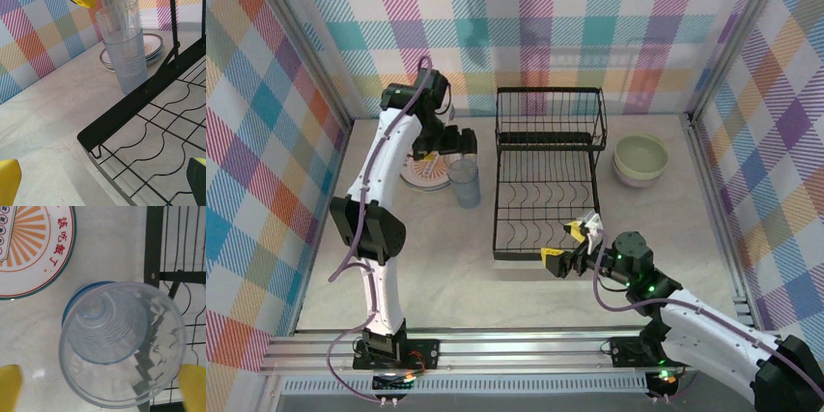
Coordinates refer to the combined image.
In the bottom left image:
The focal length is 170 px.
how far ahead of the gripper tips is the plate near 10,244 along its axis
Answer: approx. 18.4 centimeters
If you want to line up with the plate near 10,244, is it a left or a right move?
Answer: left
